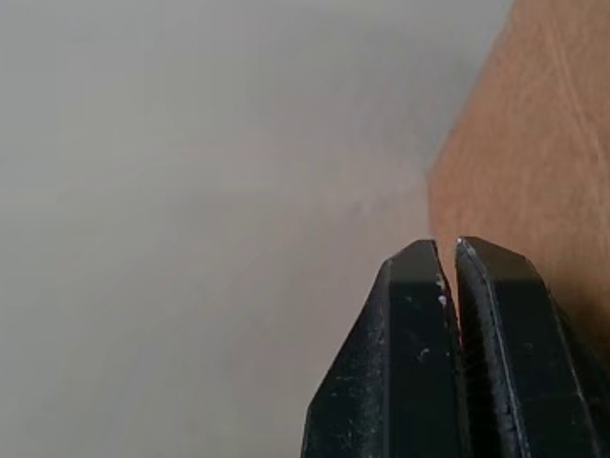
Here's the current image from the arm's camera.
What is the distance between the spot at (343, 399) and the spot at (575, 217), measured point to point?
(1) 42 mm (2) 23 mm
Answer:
1
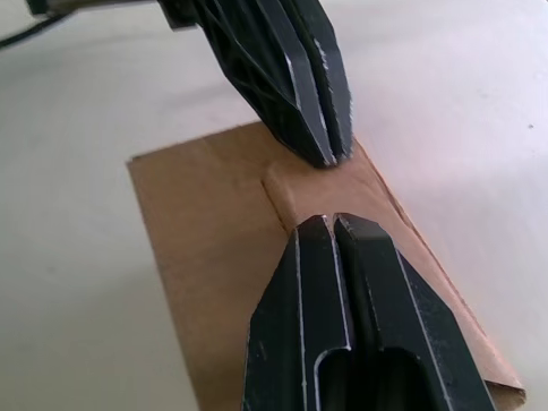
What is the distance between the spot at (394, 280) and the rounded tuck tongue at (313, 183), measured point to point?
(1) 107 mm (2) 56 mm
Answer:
2
